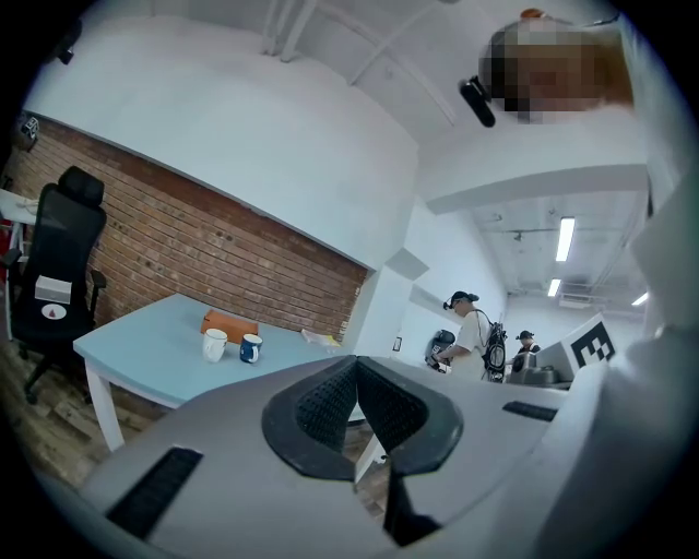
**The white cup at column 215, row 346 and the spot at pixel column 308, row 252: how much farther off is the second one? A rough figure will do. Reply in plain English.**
Just about 75 cm.

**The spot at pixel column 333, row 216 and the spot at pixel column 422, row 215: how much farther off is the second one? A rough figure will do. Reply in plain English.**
Just about 17 cm.

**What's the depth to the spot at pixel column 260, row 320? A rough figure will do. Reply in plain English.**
I'd estimate 101 cm.

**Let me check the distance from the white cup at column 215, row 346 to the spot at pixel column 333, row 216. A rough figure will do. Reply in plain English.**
Straight line: 98 cm.

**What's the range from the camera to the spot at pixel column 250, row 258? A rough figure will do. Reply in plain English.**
96 cm or so.

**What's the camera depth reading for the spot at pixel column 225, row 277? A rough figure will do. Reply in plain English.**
Around 89 cm.

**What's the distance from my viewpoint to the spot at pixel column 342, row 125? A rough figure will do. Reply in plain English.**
106 cm from the camera.

